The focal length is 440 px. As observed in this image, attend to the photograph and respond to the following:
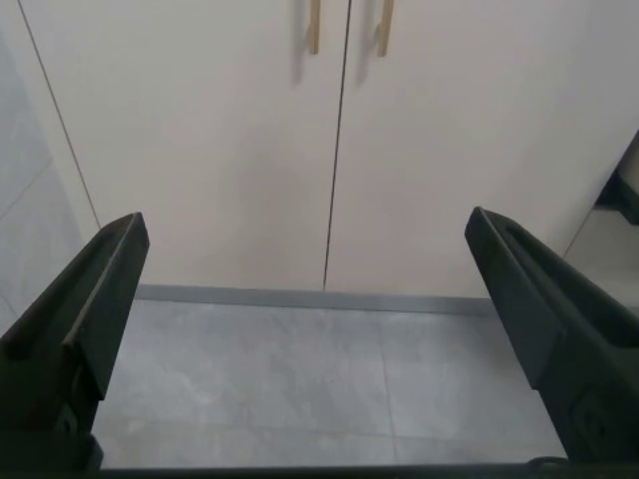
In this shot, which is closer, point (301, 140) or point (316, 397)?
point (301, 140)

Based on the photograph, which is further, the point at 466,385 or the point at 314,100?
the point at 466,385

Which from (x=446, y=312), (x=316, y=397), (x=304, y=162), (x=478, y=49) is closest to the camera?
(x=478, y=49)

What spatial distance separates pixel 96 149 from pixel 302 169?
322 mm

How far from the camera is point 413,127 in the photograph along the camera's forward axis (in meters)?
0.635

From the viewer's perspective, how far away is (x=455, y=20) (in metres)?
0.540

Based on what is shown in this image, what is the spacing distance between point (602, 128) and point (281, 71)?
44.8cm

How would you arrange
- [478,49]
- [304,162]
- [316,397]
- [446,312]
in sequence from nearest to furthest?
1. [478,49]
2. [304,162]
3. [316,397]
4. [446,312]

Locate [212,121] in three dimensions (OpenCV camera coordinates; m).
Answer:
(-0.156, -0.171, 0.622)

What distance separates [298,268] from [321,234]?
0.310 feet

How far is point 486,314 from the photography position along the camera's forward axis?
39.29 inches

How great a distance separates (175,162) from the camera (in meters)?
0.668

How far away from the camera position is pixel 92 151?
0.650m

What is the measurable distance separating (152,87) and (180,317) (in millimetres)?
537

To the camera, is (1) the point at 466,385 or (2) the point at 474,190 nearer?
(2) the point at 474,190

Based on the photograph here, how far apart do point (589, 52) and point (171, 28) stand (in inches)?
20.38

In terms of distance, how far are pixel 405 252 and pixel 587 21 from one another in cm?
41.3

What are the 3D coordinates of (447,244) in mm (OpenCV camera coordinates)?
(222, 8, 789)

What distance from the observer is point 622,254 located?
0.807m

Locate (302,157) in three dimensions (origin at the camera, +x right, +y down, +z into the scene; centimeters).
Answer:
(-2.7, -12.5, 66.8)

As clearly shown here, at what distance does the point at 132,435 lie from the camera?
0.762 meters

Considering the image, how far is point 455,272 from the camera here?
0.838 metres

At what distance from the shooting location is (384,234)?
0.777 m
